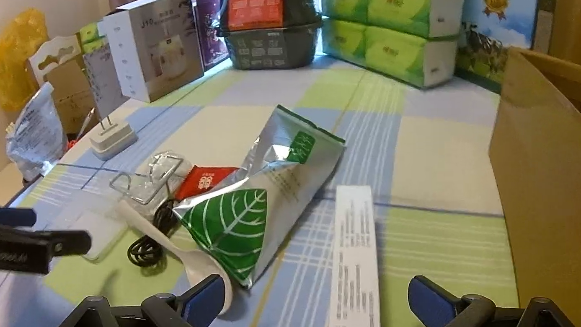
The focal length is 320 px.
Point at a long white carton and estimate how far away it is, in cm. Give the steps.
Position in the image: (355, 258)
Endpoints: (331, 275), (378, 275)
Size in pixels = 378 − 331 = 47 px
Actual size ≈ 2.6 cm
Distance = focal length × actual size ÷ size in pixels = 320 × 2.6 ÷ 47 = 17.7 cm
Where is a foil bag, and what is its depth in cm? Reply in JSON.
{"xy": [259, 203], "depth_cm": 23.1}
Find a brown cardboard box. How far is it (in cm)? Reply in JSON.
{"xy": [569, 216], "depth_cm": 12.9}
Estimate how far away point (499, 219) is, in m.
0.249
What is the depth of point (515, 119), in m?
0.230
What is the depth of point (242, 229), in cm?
22.3
